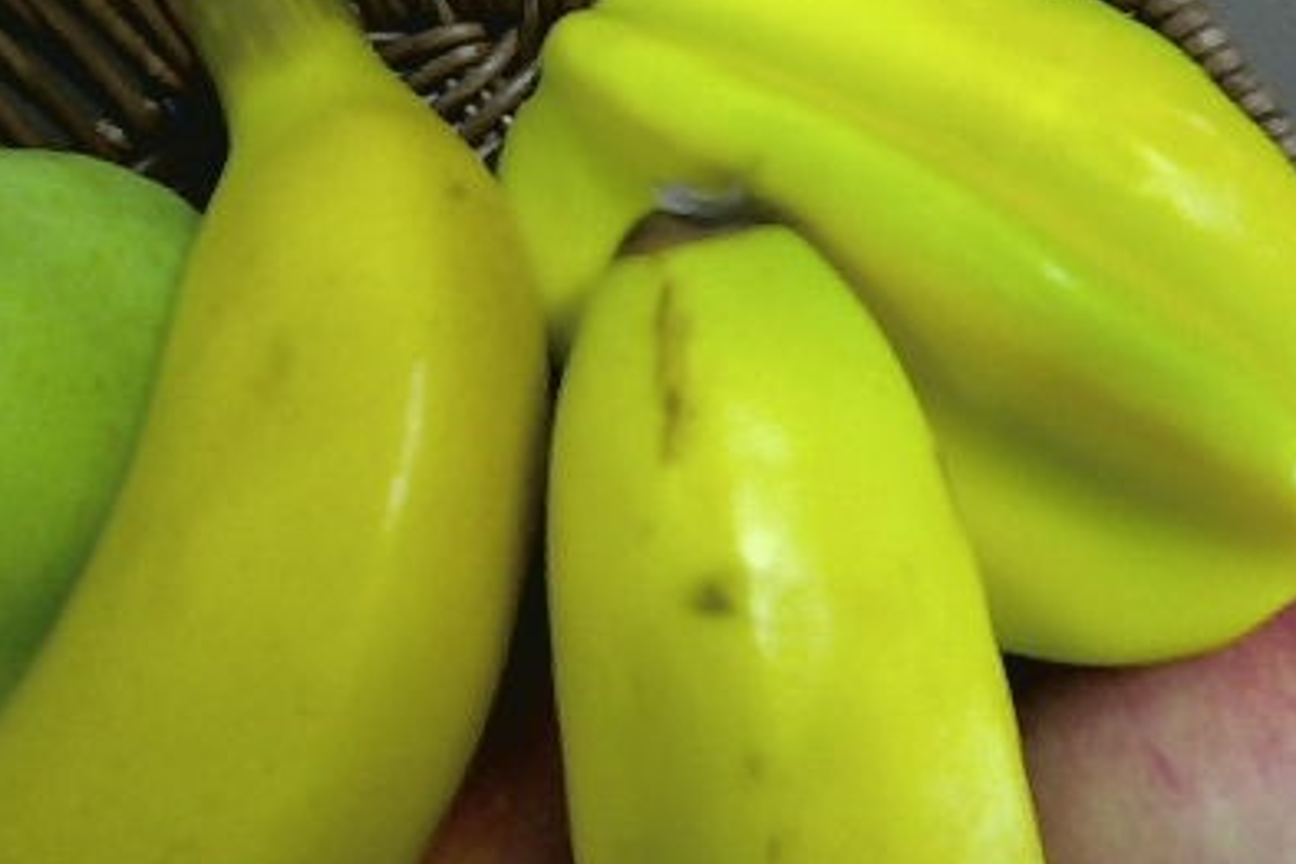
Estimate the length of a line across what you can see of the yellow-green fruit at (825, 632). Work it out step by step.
Actual size: about 3.7 cm
Endpoints: (559, 689), (981, 599)
Size in the image = sqrt((981 - 559)^2 + (689 - 599)^2) = 431 px
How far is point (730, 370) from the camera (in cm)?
13.3
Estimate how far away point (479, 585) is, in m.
0.140
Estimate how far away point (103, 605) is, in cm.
13.5
